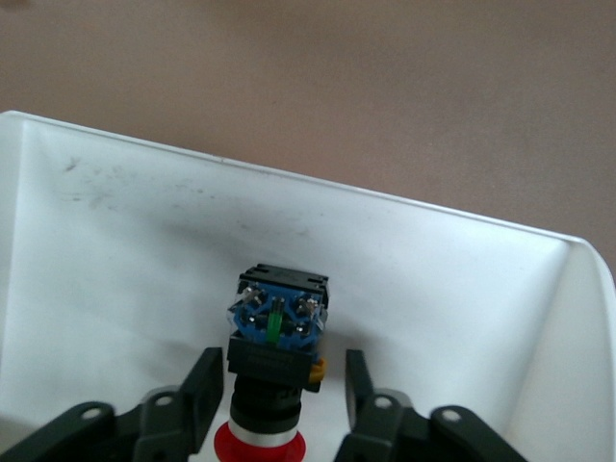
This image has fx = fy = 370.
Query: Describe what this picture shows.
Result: A black gripper reaches into a white plastic bin around a push-button switch with a red cap and a blue and black contact block, with a plain brown surface beyond the bin.
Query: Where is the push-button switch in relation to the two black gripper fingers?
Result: The switch is between the two black gripper fingers.
Query: Could you check which is nearer to the camera, point (x=489, y=321) or the red button at (x=274, y=361)? Use a full sentence.
Result: Out of point (x=489, y=321) and the red button at (x=274, y=361), closest to the camera is the red button at (x=274, y=361).
Query: What's the depth of point (x=564, y=81) in this frame? Tell me briefly.
Result: Point (x=564, y=81) appears at a camera distance of 26.6 centimetres.
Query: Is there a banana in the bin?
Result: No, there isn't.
Query: Please compare point (x=242, y=239) and point (x=511, y=46) and say which is nearer to the camera. Use a full sentence.
Result: For point (x=242, y=239) versus point (x=511, y=46), closer to the camera is point (x=242, y=239).
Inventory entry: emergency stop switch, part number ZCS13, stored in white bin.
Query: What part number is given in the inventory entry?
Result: The part number given is ZCS13.
